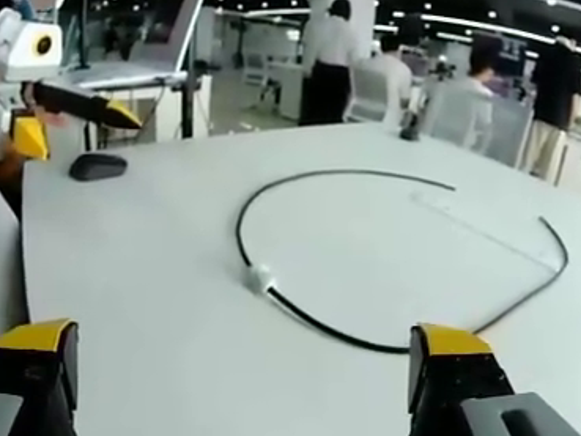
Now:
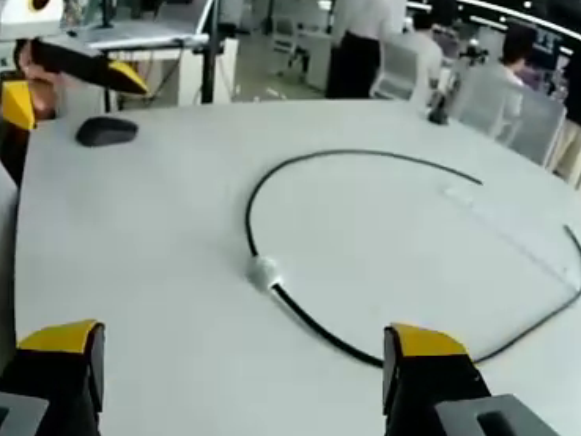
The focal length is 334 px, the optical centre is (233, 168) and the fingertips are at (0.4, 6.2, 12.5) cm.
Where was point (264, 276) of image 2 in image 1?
[258, 282]
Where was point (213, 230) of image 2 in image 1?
[207, 247]
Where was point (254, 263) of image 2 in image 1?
[248, 272]
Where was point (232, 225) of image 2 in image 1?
[224, 242]
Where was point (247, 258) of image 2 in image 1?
[242, 269]
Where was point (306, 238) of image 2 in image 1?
[294, 248]
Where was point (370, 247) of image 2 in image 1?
[354, 252]
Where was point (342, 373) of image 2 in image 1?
[342, 363]
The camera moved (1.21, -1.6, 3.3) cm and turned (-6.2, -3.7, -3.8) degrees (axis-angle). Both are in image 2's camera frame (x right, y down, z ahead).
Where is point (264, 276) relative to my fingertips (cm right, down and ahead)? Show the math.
Match in image 1: (258, 282)
Lens distortion: small
With the camera's turn undone = (258, 282) rotated by (6.2, 3.7, 3.8) degrees = (272, 246)
Disparity in y = 246 - 276 = -30 px
Pixels from centre = 246 - 168 = 78 px
Depth = (focal length * move down - pixels from centre * move ahead) / disparity = (334 * (-1.6) - 78 * 3.3) / (-30) = (-534.4 - 257.4) / (-30) = -791.8 / (-30) = 26.4 cm
Right of the camera ~ 2.5 cm
Down from the camera ~ 8.9 cm
From the fingertips = (right, down, depth) - fingertips = (2.5, 8.9, 26.4) - (0.4, 6.2, 12.5) = (2.1, 2.7, 13.9) cm
Between the fingers? no
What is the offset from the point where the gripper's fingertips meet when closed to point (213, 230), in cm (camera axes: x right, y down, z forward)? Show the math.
Match in image 1: (207, 247)
Lens distortion: too large to triangulate
Depth by eye ~ 33.4 cm
Right of the camera = (x - centre x) * depth / focal length = (213 - 233) * 33.4 / 334 = -2.0 cm
Down from the camera = (y - centre y) * depth / focal length = (230 - 168) * 33.4 / 334 = 6.2 cm
From the fingertips = (right, down, depth) - fingertips = (-2.0, 6.2, 33.4) - (0.4, 6.2, 12.5) = (-2.4, 0.0, 20.9) cm
Between the fingers? no
